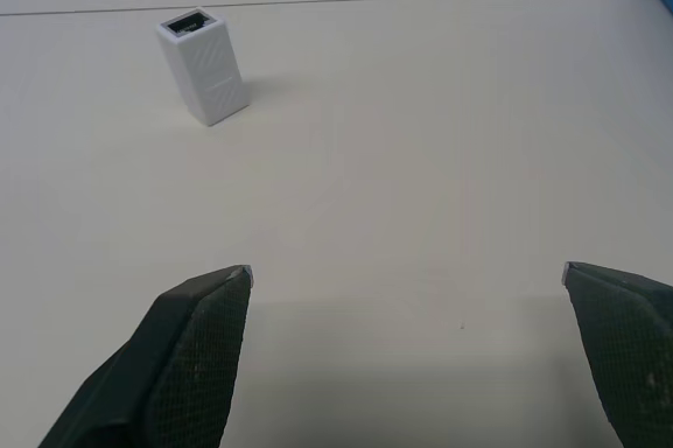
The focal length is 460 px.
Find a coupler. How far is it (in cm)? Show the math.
Pixel: (204, 67)
Edges: (174, 78), (235, 55)
Size in pixels = sqrt((235 - 174)^2 + (78 - 55)^2) = 65 px
True size ≈ 2.5 cm
Distance from the camera = focal length * true size / size in pixels = 460 * 2.5 / 65 = 17.7 cm
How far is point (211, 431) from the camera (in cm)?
7.4
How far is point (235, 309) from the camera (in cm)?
8.8
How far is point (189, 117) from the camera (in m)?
0.19
